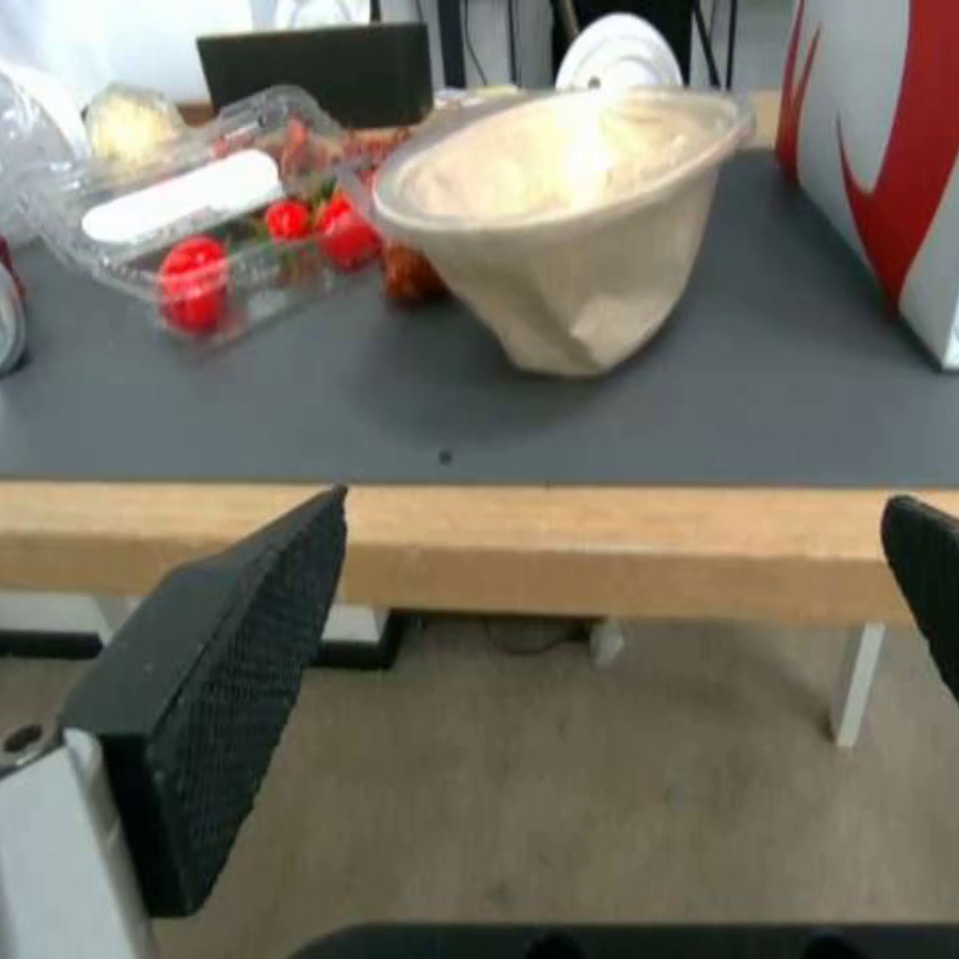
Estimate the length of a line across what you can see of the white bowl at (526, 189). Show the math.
Real size ~ 14.3 cm
Endpoints: (411, 141), (693, 261)
Apparent size = sqrt((693 - 411)**2 + (261 - 141)**2) = 306 px
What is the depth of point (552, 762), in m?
1.117
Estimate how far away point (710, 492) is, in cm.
22.5
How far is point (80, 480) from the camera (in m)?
0.258
